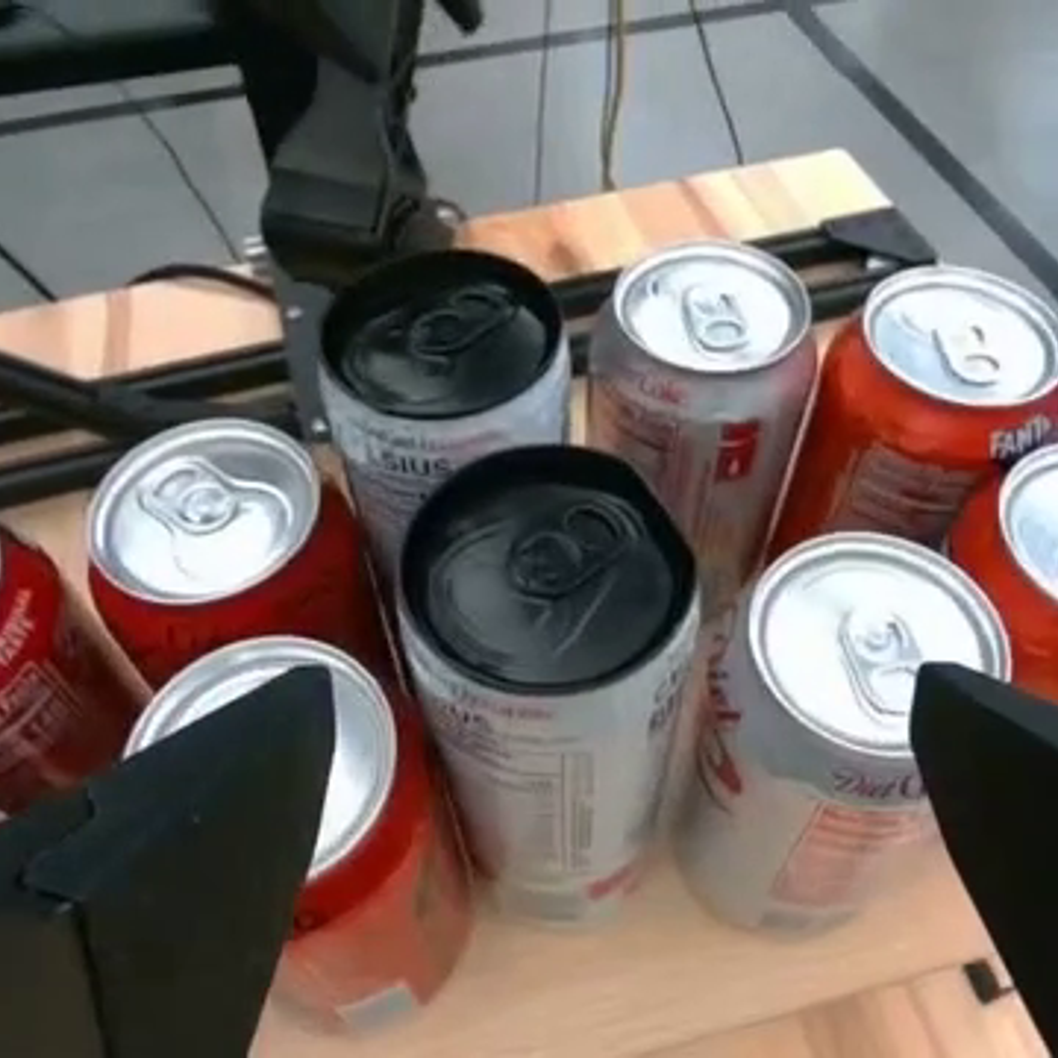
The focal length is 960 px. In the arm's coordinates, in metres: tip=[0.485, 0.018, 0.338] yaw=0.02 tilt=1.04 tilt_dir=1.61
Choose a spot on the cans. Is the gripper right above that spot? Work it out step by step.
Cans: at (553, 636)
Going straight down, the gripper lands at: (617, 918)
Error right in the image: about -0.011 m
Error up in the image: about 0.039 m
Image right, in the arm's axes = (cos(yaw), sin(yaw)) = (cos(0.02), sin(0.02)) = (1.000, 0.020)
Image up, in the arm's axes = (-sin(yaw), cos(yaw)) = (-0.020, 1.000)
Move = error right * image right + error up * image up = -0.011 * (1.000, 0.020) + 0.039 * (-0.020, 1.000) = (-0.012, 0.039) m
Goal = tip + move = (0.485, 0.018) + (-0.012, 0.039) = (0.473, 0.057) m
Length of the move = sqrt((-0.012)^2 + 0.039^2) = 0.041 m
Lined up (within 0.02 m)? 0.041 >= 0.02, so no
